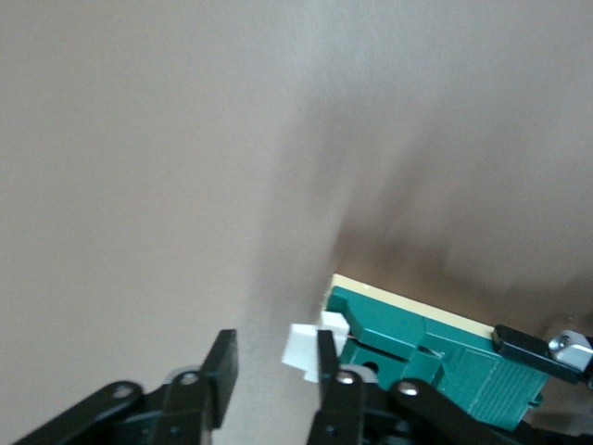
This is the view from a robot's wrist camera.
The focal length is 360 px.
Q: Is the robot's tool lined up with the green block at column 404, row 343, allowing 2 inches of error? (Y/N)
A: N
